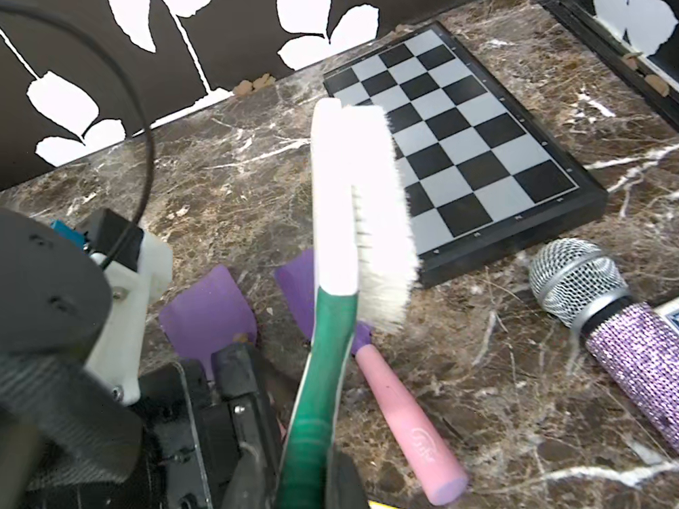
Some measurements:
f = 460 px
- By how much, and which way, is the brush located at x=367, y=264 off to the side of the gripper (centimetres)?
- Right 2.0 cm
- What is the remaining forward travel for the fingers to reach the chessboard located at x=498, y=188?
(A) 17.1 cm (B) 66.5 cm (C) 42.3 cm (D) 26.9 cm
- D
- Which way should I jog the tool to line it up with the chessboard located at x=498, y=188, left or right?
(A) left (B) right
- B
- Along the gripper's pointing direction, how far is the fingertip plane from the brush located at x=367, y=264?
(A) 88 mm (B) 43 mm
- B
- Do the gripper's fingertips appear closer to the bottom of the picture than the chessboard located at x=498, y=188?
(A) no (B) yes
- B
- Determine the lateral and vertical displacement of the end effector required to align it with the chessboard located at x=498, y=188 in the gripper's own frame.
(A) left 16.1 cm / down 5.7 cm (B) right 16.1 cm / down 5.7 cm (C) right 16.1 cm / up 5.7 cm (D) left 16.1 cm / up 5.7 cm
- B
